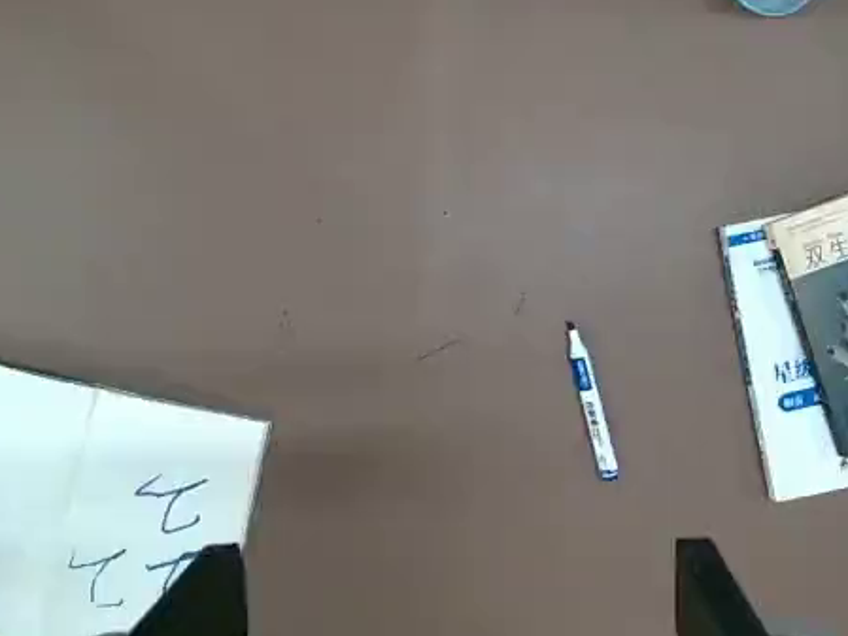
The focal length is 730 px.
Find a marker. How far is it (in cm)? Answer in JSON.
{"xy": [582, 365], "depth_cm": 60.6}
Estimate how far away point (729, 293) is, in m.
0.618
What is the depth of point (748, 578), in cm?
62.7
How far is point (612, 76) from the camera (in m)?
0.612
